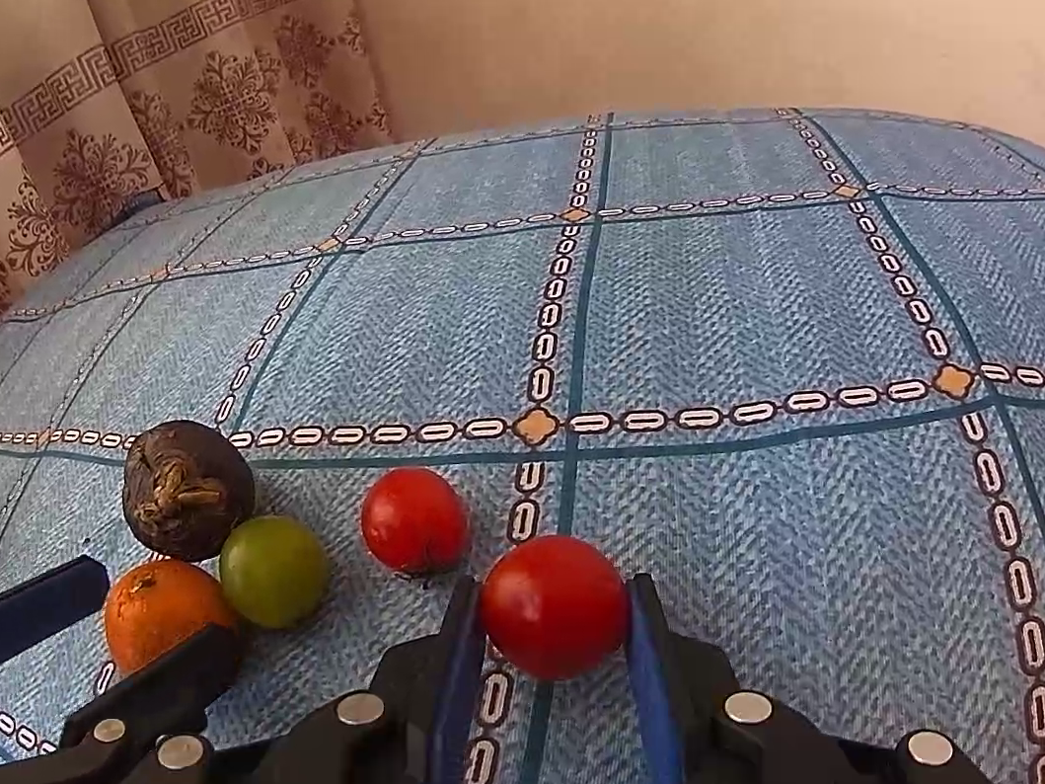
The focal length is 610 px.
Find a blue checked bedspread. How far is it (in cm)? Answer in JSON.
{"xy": [918, 434], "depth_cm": 14.5}
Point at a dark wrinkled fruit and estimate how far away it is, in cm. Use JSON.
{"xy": [189, 484], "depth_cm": 13.7}
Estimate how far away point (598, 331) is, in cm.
20.0
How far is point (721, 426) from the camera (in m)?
0.167
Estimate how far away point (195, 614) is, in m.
0.129
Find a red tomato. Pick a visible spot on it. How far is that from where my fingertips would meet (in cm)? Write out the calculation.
Where the fingertips would meet: at (557, 606), depth ~ 12.9 cm
Red tomato: at (557, 608), depth ~ 10.7 cm
Ahead = object depth - fingertip depth = 10.7 - 12.9 = -2.2 cm
Right of the fingertips ~ 0.0 cm
Down from the fingertips ~ -0.6 cm
Distance = sqrt(ahead**2 + right**2 + down**2) = sqrt((-2.2)**2 + 0.0**2 + (-0.6)**2) = 2.3 cm
